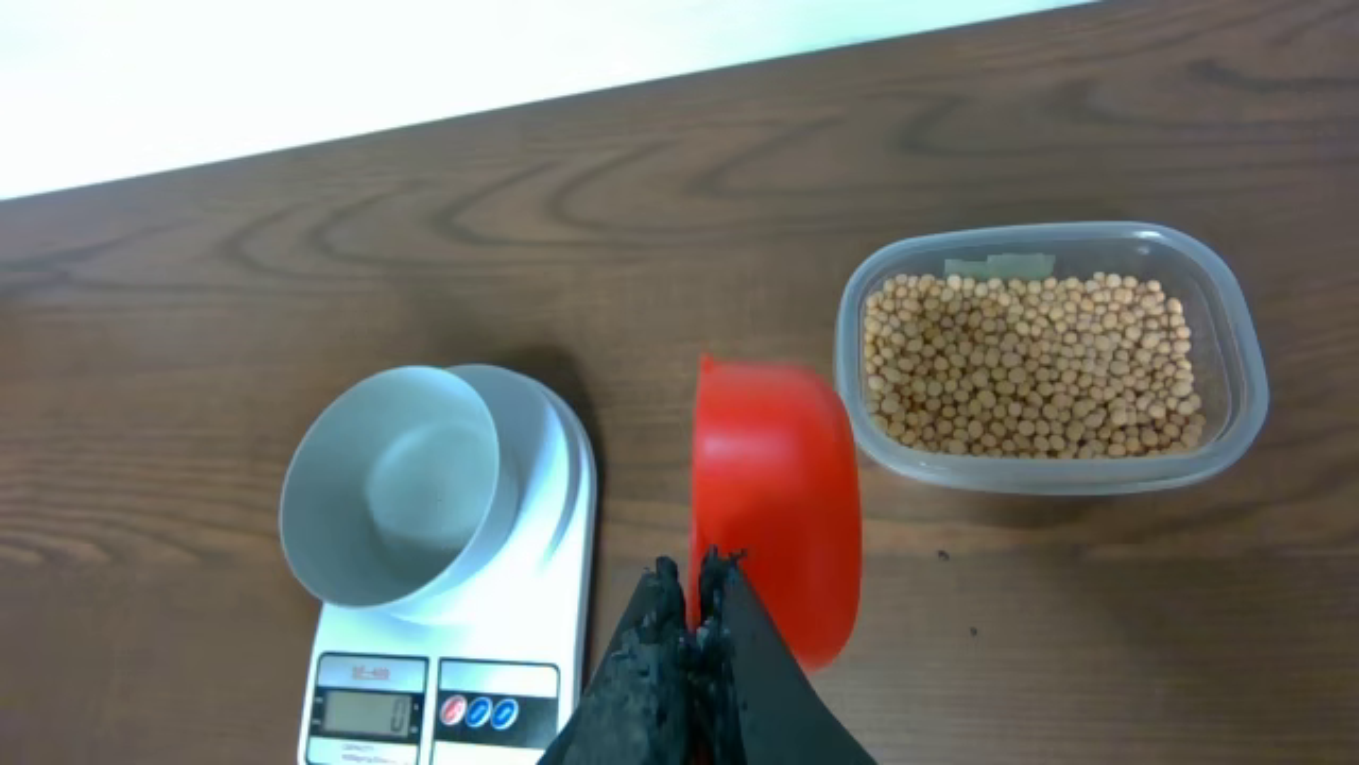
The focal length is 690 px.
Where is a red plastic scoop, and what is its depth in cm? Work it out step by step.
Pixel: (776, 477)
Endpoints: (693, 511), (859, 516)
Size in pixels = √((859 − 693)² + (516 − 511)²) = 166 px
Actual size ≈ 2.8 cm
Depth = focal length × actual size ÷ size in pixels = 690 × 2.8 ÷ 166 = 11.6 cm
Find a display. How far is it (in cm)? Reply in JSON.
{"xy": [362, 712], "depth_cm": 35.4}
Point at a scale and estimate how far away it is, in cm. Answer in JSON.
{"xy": [446, 676], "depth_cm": 34.8}
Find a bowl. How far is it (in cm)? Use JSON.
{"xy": [1143, 251], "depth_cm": 30.0}
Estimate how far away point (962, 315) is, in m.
0.320
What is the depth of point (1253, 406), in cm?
25.5
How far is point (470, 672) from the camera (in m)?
0.346
